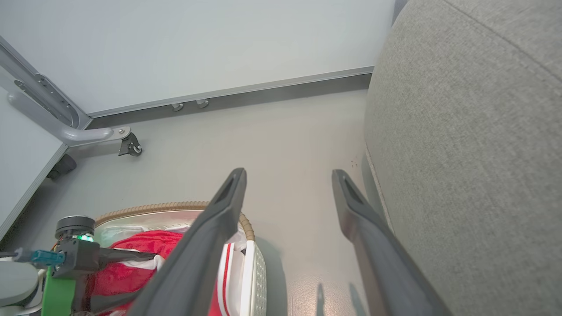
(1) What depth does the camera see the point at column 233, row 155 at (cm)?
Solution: That's 55 centimetres.
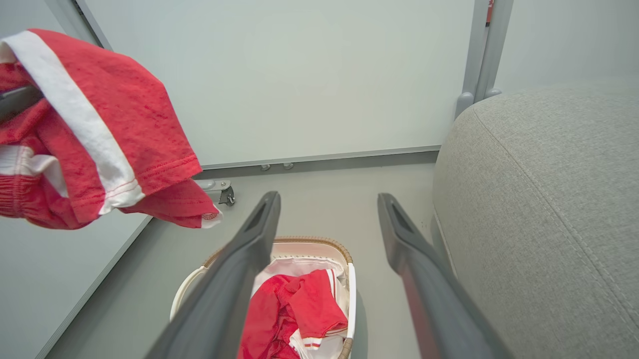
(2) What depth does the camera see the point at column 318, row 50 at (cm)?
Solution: That's 61 centimetres.
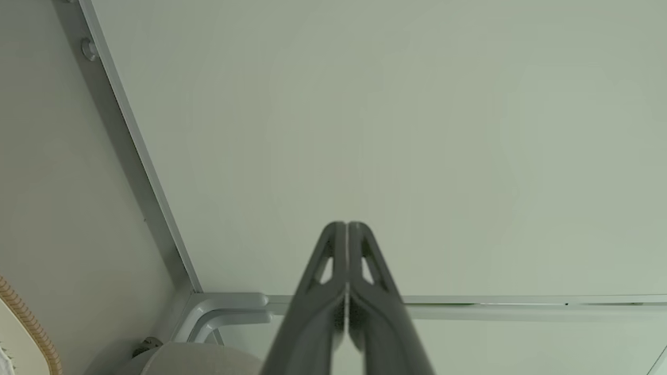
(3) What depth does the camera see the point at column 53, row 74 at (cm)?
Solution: That's 60 centimetres.
